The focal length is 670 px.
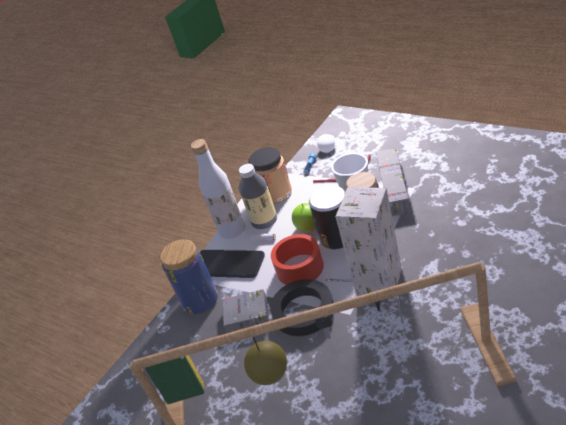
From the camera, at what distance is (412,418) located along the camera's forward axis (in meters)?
1.02

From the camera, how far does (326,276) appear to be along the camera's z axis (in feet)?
4.22

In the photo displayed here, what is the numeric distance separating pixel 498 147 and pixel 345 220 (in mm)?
524

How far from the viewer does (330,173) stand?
5.013 feet

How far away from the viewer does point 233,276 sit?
4.407 ft

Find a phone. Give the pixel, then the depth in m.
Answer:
[233, 262], 1.370 m

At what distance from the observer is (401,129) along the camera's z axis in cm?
159.0

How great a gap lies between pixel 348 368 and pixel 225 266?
37.0 centimetres

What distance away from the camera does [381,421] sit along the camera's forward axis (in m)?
1.03

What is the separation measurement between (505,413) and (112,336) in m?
1.59

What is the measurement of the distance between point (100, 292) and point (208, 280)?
1.32m

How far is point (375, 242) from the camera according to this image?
111.8cm

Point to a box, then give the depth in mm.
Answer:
(393, 181), 1392 mm

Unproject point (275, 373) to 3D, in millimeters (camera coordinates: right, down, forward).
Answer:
(-11, 240, 1004)

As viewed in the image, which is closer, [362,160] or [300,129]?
[362,160]

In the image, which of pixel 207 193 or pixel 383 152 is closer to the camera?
pixel 207 193

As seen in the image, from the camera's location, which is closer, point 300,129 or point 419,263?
point 419,263

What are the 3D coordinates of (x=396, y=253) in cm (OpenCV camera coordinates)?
(20.5, 7.4, 121.2)

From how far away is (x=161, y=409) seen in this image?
3.453ft

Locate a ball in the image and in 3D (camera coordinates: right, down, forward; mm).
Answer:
[325,143], at (100, -160, 1564)
